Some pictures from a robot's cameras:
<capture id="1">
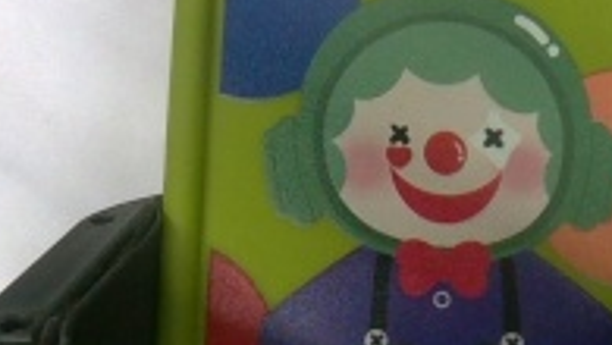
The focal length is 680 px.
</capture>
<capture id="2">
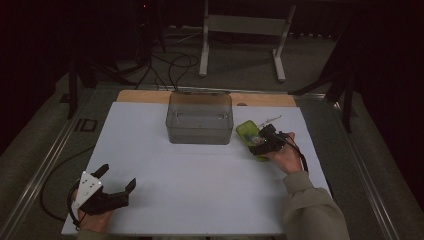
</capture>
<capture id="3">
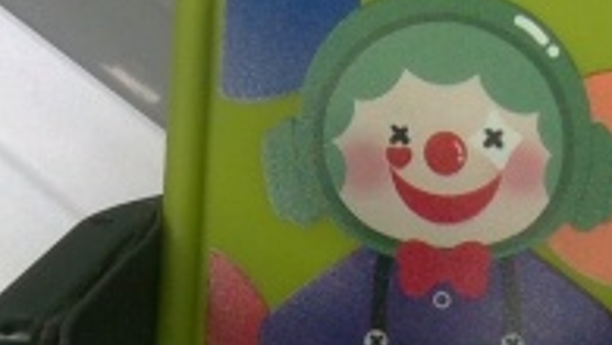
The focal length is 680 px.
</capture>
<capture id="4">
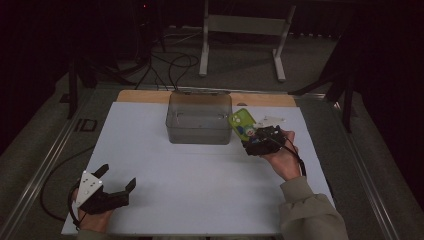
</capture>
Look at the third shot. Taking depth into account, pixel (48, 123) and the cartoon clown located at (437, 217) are 0.185 m apart.
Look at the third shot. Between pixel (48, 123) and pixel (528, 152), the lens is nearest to pixel (528, 152).
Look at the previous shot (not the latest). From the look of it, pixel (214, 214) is 0.086 m from the camera.
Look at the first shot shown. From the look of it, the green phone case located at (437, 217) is 0.081 m from the camera.
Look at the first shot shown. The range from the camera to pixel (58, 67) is 0.148 m.
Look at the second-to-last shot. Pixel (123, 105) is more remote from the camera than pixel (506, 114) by 0.158 m.
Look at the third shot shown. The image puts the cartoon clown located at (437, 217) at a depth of 0.081 m.
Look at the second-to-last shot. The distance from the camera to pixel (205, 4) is 0.089 m.
